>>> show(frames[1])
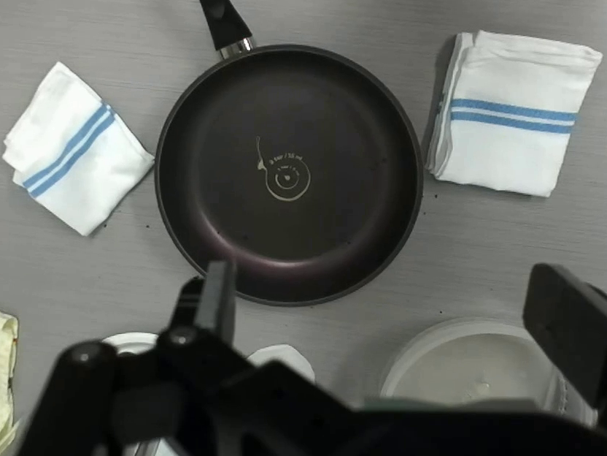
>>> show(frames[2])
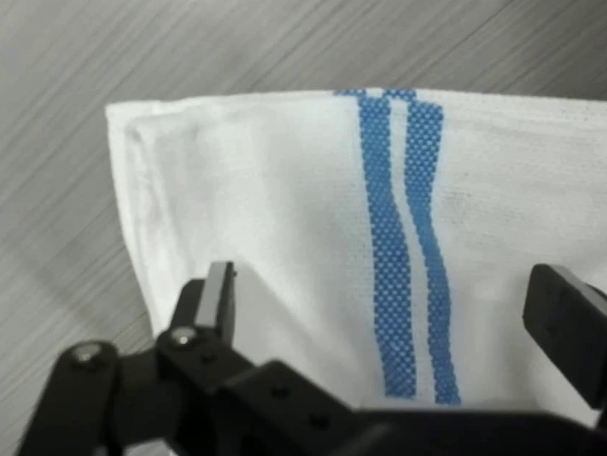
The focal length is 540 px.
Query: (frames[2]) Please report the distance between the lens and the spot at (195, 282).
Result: 0.145 m.
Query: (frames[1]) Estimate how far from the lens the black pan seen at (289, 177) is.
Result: 0.665 m.
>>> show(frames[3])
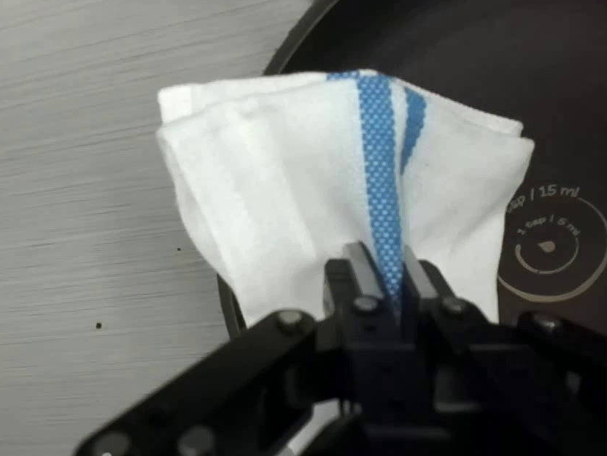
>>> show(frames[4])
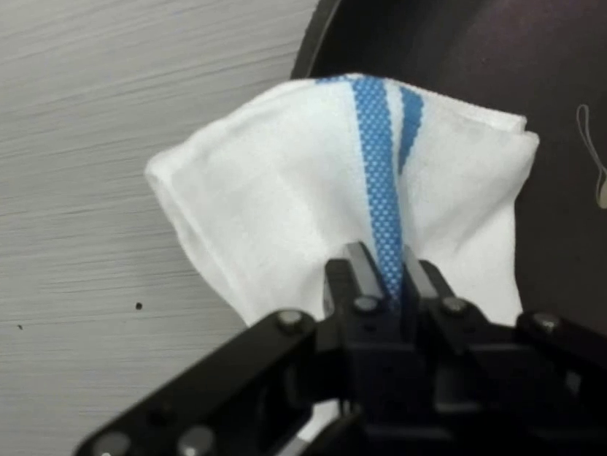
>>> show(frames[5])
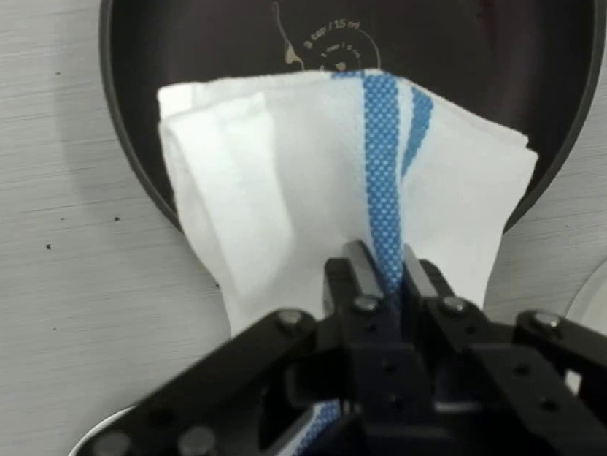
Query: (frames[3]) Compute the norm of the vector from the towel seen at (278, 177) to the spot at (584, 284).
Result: 0.185 m.
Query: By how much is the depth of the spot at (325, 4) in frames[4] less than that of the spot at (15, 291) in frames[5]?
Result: 0.224 m.
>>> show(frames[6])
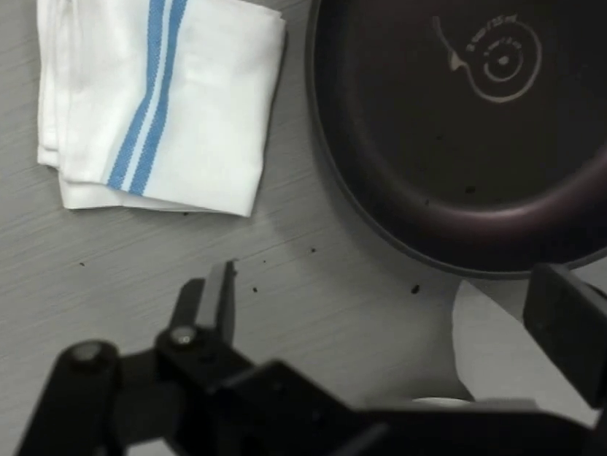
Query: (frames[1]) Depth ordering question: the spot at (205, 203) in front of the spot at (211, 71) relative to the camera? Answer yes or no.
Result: No.
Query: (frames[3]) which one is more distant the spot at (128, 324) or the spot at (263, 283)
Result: The spot at (128, 324).
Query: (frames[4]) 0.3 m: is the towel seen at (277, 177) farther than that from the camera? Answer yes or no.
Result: No.
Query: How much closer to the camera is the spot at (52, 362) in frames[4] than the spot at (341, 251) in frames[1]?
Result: 0.357 m.
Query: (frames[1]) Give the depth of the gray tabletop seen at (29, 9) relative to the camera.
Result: 0.630 m.
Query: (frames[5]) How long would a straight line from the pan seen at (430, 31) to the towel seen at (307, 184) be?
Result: 0.257 m.
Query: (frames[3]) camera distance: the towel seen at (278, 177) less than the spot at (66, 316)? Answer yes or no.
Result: Yes.
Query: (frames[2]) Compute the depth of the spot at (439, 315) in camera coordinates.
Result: 0.176 m.
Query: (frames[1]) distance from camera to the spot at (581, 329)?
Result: 0.138 m.
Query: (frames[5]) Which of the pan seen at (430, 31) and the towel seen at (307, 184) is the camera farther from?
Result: The pan.
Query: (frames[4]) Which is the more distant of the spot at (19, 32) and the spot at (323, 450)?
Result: The spot at (19, 32).
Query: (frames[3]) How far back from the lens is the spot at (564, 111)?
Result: 0.253 m.
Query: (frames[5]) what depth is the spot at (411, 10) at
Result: 0.367 m.
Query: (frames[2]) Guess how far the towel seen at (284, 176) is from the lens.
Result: 0.168 m.
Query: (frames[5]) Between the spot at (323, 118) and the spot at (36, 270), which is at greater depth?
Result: The spot at (36, 270).
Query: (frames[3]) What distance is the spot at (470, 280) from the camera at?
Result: 0.191 m.
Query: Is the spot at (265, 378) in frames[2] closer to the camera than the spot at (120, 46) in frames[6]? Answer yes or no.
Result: Yes.
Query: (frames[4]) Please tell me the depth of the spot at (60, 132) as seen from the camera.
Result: 0.278 m.
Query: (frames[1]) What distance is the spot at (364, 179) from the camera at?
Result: 0.658 m.
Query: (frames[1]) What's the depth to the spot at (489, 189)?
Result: 0.667 m.
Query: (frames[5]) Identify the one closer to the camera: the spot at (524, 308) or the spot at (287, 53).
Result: The spot at (287, 53).
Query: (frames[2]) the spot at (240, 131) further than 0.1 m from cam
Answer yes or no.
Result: Yes.
